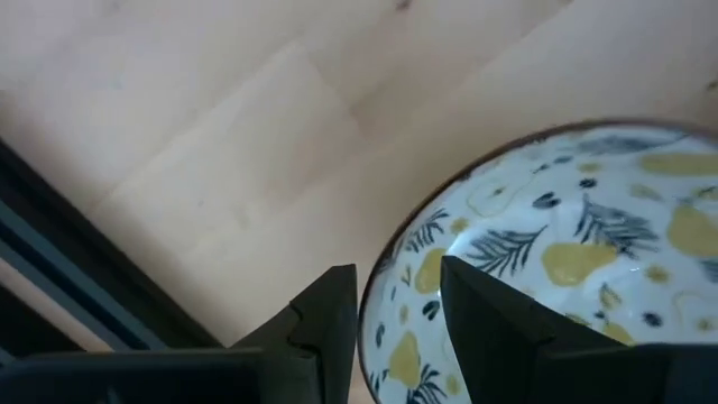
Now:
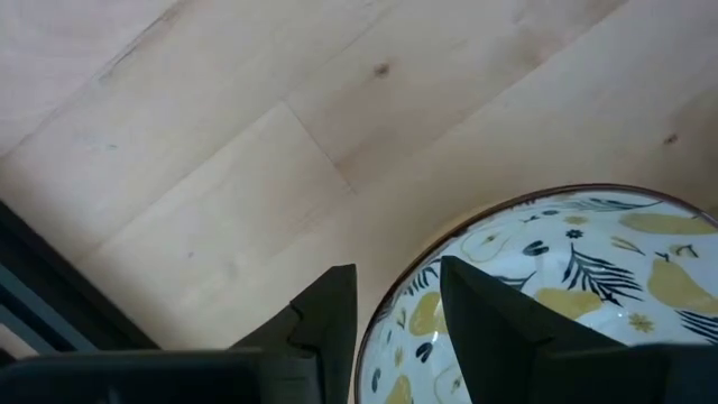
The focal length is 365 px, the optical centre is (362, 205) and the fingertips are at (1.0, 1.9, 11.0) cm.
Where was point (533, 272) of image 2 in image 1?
[544, 226]
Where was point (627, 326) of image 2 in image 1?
[643, 279]
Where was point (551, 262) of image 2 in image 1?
[563, 214]
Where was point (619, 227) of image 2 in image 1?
[638, 172]
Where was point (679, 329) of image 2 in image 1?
[698, 280]
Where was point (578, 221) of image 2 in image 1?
[592, 169]
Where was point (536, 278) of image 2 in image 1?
[548, 233]
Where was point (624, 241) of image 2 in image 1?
[642, 188]
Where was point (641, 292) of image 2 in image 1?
[658, 243]
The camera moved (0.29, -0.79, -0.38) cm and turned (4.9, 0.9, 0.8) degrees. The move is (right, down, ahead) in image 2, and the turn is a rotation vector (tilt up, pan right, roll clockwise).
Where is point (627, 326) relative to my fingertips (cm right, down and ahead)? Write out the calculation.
In image 1: (643, 279)
Lens distortion: small
With the camera's turn undone = (643, 279) rotated by (-4.9, -0.9, -0.8) degrees = (641, 307)
Parallax in y = 307 − 326 = -19 px
Pixels from centre = 307 − 205 = 102 px
Depth = (focal length × move down − pixels from centre × move ahead) ÷ parallax = (365 × (-0.79) − 102 × (-0.38)) ÷ (-19) = (-288.35 − (-38.76)) ÷ (-19) = -249.59 ÷ (-19) = 13.1 cm
Right of the camera ≈ 9.7 cm
Down from the camera ≈ 4.4 cm
From the fingertips = (right, down, depth) − fingertips = (9.7, 4.4, 13.1) − (1.0, 1.9, 11.0) = (8.7, 2.5, 2.1) cm
Between the fingers? no
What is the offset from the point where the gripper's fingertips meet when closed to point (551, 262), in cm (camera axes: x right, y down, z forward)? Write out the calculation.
In image 1: (563, 214)
Lens distortion: small
With the camera's turn undone = (563, 214) rotated by (-4.9, -0.9, -0.8) degrees = (557, 242)
Parallax in y = 242 − 262 = -20 px
Pixels from centre = 242 − 205 = 37 px
Depth = (focal length × move down − pixels from centre × move ahead) ÷ parallax = (365 × (-0.79) − 37 × (-0.38)) ÷ (-20) = (-288.35 − (-14.06)) ÷ (-20) = -274.29 ÷ (-20) = 13.7 cm
Right of the camera = (x − centre x) × depth ÷ focal length = (551 − 362) × 13.7 ÷ 365 = 7.1 cm
Down from the camera = (y − centre y) × depth ÷ focal length = (262 − 205) × 13.7 ÷ 365 = 2.1 cm
From the fingertips = (right, down, depth) − fingertips = (7.1, 2.1, 13.7) − (1.0, 1.9, 11.0) = (6.1, 0.2, 2.7) cm
Between the fingers? no
